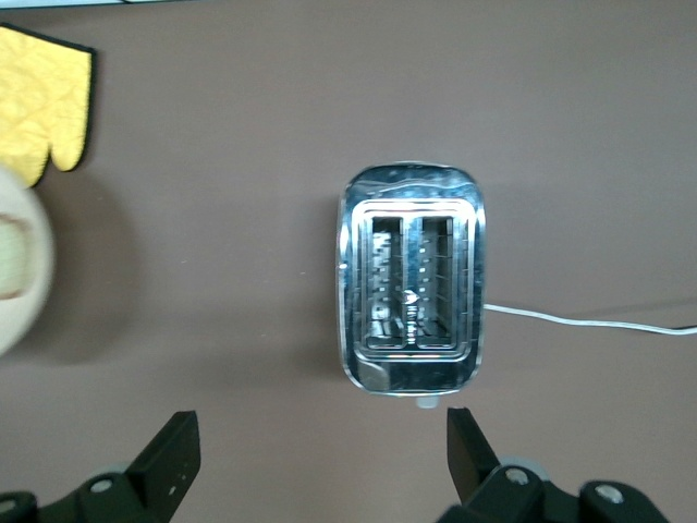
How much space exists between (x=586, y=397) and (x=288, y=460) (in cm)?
46.1

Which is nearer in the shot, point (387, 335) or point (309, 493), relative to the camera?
point (387, 335)

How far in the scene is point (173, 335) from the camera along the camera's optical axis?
0.64 m

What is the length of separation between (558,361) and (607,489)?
594 mm

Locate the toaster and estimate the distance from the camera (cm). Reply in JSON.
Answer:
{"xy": [412, 278], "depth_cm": 44.5}

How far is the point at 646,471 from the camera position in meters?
0.63

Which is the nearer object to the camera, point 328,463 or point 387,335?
point 387,335

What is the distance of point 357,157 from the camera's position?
621mm

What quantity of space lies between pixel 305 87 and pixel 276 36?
8.8 centimetres

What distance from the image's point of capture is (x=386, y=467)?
64.0cm

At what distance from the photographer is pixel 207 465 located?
64.5cm

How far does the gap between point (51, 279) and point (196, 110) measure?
0.34 m

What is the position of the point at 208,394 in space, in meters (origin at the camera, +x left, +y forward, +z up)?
(0.217, 0.640, -0.201)

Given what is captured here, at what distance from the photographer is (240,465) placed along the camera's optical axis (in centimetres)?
64.4

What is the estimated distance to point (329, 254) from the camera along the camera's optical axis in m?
0.63

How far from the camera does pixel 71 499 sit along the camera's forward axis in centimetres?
10.0

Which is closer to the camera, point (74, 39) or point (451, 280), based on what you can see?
point (451, 280)

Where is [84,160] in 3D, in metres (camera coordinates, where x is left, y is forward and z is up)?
(0.403, 0.631, 0.155)
